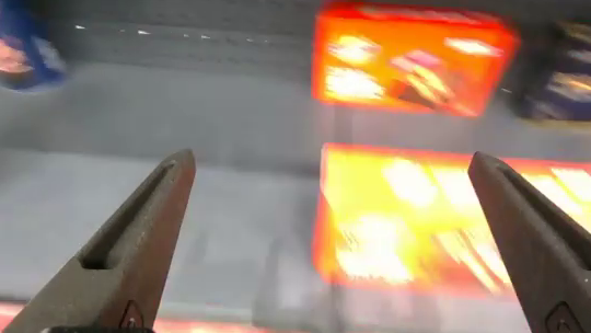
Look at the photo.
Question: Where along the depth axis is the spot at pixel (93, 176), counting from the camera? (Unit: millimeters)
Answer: 357 millimeters

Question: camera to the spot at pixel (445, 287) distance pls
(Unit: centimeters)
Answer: 28.4 centimeters

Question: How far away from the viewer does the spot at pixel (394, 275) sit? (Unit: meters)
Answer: 0.282 meters

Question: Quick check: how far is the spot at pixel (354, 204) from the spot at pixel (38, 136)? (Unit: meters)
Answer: 0.357 meters

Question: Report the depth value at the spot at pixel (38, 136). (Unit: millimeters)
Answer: 390 millimeters

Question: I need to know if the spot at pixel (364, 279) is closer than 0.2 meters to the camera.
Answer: no

